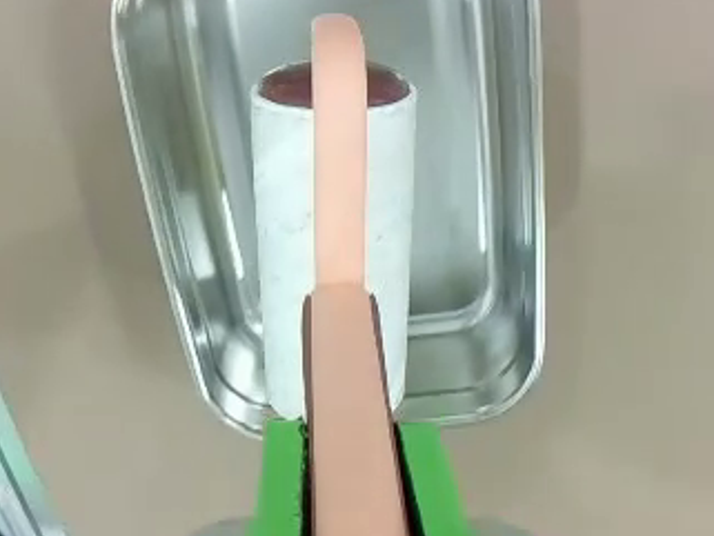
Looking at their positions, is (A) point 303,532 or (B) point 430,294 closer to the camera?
(A) point 303,532

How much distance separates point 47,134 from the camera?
0.30m

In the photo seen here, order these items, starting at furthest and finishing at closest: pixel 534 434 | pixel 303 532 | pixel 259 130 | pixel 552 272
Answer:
pixel 534 434 → pixel 552 272 → pixel 259 130 → pixel 303 532

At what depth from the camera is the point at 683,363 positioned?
0.35 metres

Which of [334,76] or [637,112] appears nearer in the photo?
[334,76]

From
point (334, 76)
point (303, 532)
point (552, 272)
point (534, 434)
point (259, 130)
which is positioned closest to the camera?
point (303, 532)

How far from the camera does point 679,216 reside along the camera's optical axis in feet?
1.04

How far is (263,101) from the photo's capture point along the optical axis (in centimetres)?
19.4

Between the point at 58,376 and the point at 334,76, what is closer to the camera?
the point at 334,76

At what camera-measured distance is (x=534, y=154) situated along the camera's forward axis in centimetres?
25.1

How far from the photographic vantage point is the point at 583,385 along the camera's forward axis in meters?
0.36

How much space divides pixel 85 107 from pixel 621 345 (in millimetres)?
248

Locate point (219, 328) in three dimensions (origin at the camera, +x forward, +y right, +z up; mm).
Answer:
(309, -53, -23)

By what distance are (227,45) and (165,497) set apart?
0.741ft

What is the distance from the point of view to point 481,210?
312 millimetres

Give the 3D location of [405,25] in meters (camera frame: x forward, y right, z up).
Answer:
(0.284, 0.017, 0.088)

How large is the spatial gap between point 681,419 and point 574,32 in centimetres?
19.6

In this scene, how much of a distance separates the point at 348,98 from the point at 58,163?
0.18 meters

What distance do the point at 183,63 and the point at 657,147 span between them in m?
0.18

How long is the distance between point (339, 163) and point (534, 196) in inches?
3.95

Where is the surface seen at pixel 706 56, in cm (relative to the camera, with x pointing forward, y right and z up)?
(28.7, 13.5, 8.2)

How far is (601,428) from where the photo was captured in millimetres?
369

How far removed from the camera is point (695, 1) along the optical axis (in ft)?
0.91
